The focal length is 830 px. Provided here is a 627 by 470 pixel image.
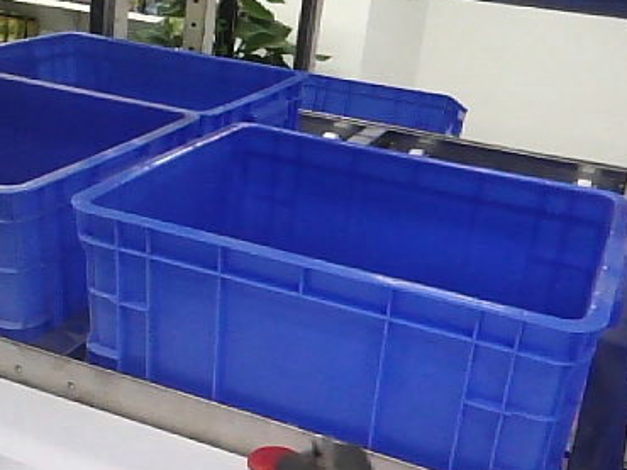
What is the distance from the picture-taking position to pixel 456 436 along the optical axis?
0.616 meters

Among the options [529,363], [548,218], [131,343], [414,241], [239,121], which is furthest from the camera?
[239,121]

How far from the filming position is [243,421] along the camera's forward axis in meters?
0.674

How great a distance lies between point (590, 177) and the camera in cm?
146.1

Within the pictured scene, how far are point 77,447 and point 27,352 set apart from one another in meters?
0.124

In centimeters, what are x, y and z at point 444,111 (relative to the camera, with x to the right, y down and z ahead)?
(35.6, -33.4, 229.6)

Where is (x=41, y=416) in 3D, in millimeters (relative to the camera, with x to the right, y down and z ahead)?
(-230, 153, 699)

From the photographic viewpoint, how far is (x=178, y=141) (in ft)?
3.015

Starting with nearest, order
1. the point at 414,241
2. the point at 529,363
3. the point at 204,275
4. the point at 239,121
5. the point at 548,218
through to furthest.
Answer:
the point at 529,363 → the point at 204,275 → the point at 548,218 → the point at 414,241 → the point at 239,121

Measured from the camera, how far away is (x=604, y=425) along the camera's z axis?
27.80 inches

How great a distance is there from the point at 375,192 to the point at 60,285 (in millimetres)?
342

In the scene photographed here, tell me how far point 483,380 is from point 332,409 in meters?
0.127

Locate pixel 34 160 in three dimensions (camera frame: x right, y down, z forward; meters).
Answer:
(-0.353, -0.094, 1.066)

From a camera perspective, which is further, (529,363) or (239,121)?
(239,121)

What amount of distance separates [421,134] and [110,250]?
1.007 metres

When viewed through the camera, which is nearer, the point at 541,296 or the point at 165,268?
the point at 165,268

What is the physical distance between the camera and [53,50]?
134.5 centimetres

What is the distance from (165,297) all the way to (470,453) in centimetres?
27.0

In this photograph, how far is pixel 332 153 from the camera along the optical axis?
0.913 metres

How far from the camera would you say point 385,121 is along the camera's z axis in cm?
235.9

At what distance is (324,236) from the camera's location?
0.942 metres

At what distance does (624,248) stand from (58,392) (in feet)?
1.646
